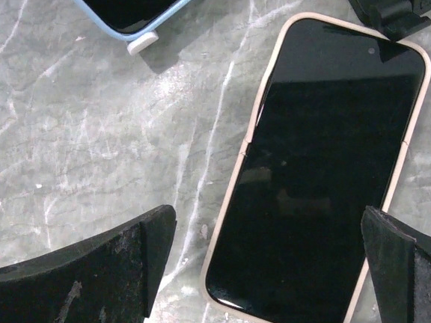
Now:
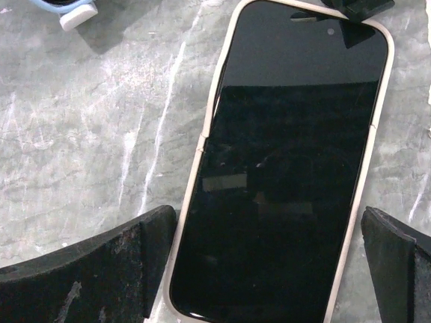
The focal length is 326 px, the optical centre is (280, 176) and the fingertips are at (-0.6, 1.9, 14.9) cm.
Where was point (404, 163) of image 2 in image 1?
out of view
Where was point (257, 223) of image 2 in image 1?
[291, 222]
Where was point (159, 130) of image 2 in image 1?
[210, 142]
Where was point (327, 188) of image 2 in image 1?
[359, 193]
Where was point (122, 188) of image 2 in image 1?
[176, 194]
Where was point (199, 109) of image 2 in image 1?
[245, 122]
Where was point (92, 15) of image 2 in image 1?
[154, 41]
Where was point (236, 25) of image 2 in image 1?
[282, 42]
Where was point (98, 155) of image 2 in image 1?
[156, 165]
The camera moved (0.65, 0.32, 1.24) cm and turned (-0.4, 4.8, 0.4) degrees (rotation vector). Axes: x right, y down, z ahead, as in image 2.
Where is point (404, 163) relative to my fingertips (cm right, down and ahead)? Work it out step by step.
Same point in image 1: out of view, so can't triangulate
Depth ≈ 15.7 cm
Right of the camera = (x − centre x) × depth ÷ focal length = (404 − 280) × 15.7 ÷ 326 = 6.0 cm
Down from the camera = (y − centre y) × depth ÷ focal length = (163 − 176) × 15.7 ÷ 326 = -0.6 cm
Offset = (right, down, depth) − fingertips = (6.0, -0.6, 15.7) − (-0.6, 1.9, 14.9) = (6.6, -2.5, 0.8) cm
Would the fingertips close on that exact spot? no
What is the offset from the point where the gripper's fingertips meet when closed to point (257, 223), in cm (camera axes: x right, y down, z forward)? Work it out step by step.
Same point in image 1: (291, 222)
Lens distortion: small
Without the rotation = (291, 222) rotated by (0.4, -4.8, -0.4) degrees = (264, 220)
Shift in x = 264 − 257 = 7 px, too small to triangulate
Depth ≈ 15.0 cm
Right of the camera = (x − centre x) × depth ÷ focal length = (257 − 280) × 15.0 ÷ 326 = -1.1 cm
Down from the camera = (y − centre y) × depth ÷ focal length = (223 − 176) × 15.0 ÷ 326 = 2.2 cm
Offset = (right, down, depth) − fingertips = (-1.1, 2.2, 15.0) − (-0.6, 1.9, 14.9) = (-0.5, 0.3, 0.1) cm
Would the fingertips close on that exact spot? yes
